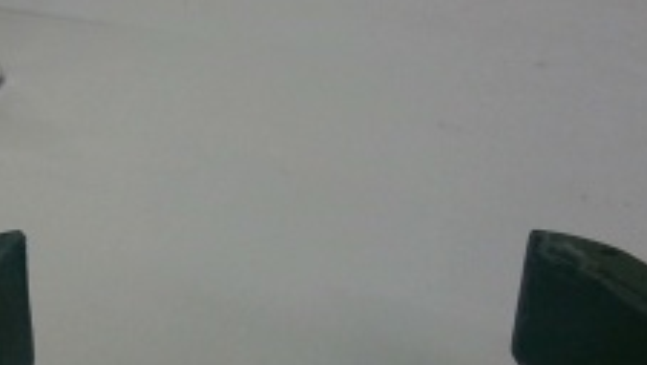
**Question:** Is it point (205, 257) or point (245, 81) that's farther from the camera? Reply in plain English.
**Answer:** Between point (245, 81) and point (205, 257), the one that lies farther from the camera is point (245, 81).

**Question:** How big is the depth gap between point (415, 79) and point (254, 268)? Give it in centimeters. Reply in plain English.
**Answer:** The additional distance from the camera to point (415, 79), beyond point (254, 268), is 6.2 centimeters.

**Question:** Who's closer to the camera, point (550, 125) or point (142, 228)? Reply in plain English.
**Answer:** In the depth comparison of point (550, 125) and point (142, 228), the closer one is point (142, 228).

